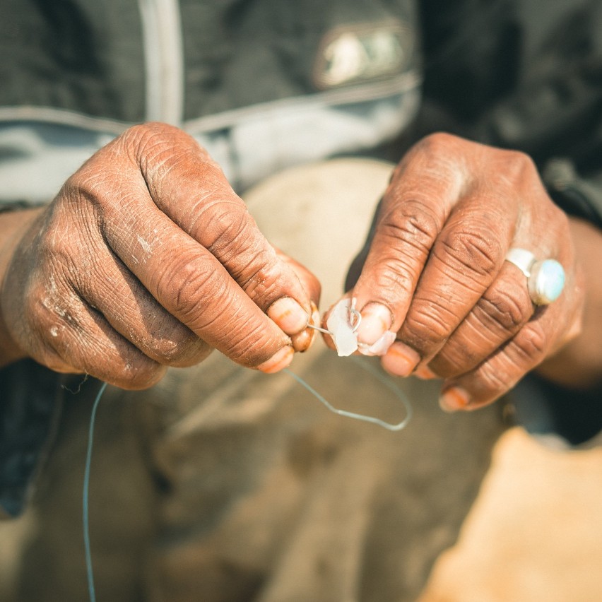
- camera depth of the spot at pixel (x=437, y=492): 35.6 centimetres
- the spot at pixel (x=434, y=180) observed depth: 28.6 centimetres
- viewer distance to the spot at pixel (x=32, y=343): 27.2 centimetres
- the silver ring at (x=539, y=275) depth from viewpoint: 27.5 centimetres
